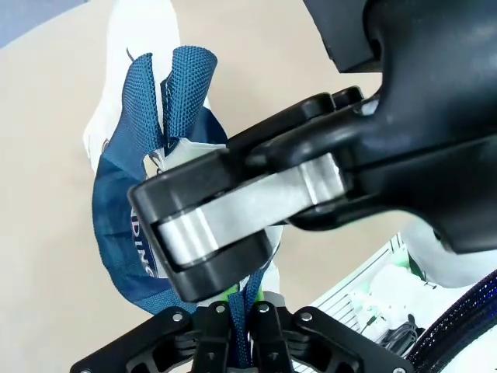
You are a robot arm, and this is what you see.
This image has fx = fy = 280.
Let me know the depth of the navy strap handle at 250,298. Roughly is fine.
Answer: Somewhere near 4 inches.
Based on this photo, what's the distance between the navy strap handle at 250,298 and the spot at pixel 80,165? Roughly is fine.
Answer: I'd say 12 inches.
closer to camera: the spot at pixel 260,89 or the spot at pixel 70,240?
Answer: I'd say the spot at pixel 70,240.
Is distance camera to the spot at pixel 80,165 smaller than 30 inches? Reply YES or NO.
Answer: YES
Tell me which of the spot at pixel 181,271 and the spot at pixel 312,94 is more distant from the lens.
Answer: I think the spot at pixel 312,94.
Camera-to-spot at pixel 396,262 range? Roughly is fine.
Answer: Approximately 32 inches.
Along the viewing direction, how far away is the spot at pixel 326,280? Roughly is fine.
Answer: 20 inches, roughly.
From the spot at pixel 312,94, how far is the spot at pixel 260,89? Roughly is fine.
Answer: Roughly 4 inches.
